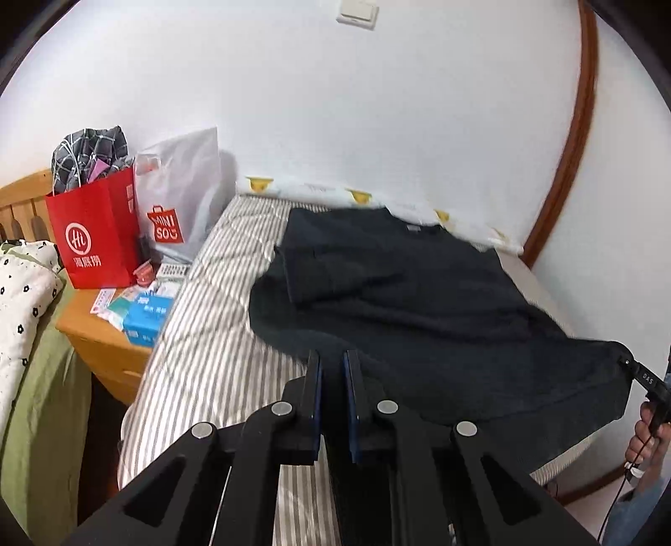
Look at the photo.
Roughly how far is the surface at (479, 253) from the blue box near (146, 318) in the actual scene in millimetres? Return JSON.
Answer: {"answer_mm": 716}
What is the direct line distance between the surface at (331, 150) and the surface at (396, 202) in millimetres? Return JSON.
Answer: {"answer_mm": 224}
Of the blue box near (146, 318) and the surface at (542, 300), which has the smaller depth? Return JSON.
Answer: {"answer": "blue box near (146, 318)"}
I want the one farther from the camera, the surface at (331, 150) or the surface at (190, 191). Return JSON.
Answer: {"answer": "surface at (331, 150)"}
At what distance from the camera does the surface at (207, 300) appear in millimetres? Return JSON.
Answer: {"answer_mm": 305}
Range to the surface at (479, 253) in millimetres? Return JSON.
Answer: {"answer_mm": 536}
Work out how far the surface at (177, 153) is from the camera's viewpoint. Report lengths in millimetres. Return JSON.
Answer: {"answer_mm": 398}
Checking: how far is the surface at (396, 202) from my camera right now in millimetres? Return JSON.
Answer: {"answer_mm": 649}
